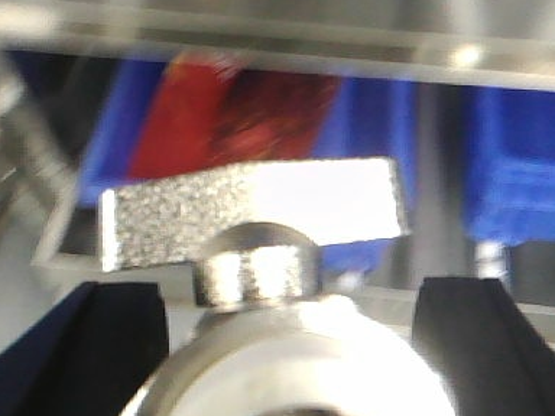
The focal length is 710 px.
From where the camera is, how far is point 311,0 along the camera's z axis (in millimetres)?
428

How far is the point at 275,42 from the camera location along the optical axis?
47.4 cm

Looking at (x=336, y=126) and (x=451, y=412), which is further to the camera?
(x=336, y=126)

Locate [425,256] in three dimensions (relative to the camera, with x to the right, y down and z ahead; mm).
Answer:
(199, 64, 972)

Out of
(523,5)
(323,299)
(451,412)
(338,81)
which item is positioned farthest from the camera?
(338,81)

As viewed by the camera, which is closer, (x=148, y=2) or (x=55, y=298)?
(x=148, y=2)

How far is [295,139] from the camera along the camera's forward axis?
2.738 ft

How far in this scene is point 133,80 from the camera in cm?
87.4

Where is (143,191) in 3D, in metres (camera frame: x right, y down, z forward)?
(-0.024, -0.003, 0.127)

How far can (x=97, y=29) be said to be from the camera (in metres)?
0.49

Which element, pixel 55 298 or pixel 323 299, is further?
pixel 55 298

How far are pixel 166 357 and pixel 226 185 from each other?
0.090 feet

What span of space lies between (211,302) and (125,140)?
0.77 m

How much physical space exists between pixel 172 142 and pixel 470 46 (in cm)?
47.1

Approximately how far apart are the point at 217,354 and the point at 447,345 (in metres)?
0.03

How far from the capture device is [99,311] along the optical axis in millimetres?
108

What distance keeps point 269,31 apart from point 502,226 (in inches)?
20.68

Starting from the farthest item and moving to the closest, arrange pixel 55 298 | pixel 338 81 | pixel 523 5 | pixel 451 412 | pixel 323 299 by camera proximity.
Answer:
pixel 55 298, pixel 338 81, pixel 523 5, pixel 323 299, pixel 451 412

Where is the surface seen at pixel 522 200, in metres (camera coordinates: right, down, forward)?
(0.288, -0.010, 0.843)

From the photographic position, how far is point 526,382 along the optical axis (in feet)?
0.29

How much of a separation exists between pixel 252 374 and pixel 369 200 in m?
0.05

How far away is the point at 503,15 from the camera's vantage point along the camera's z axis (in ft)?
1.40

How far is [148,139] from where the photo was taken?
860 mm
